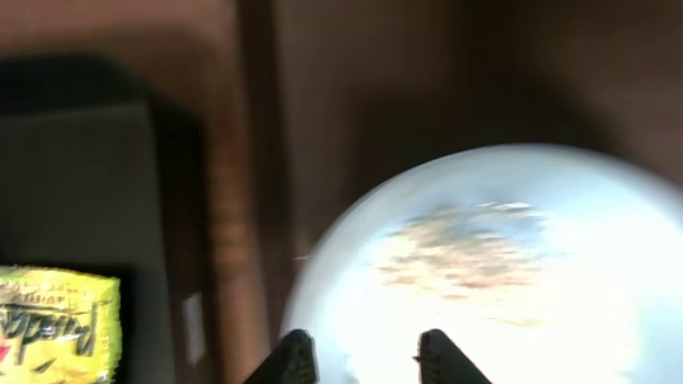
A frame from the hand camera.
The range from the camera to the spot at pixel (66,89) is 17.4 cm.
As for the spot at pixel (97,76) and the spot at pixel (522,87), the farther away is the spot at pixel (97,76).
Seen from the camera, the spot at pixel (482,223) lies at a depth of 14.3 cm.
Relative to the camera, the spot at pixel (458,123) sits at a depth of 14.8 cm.
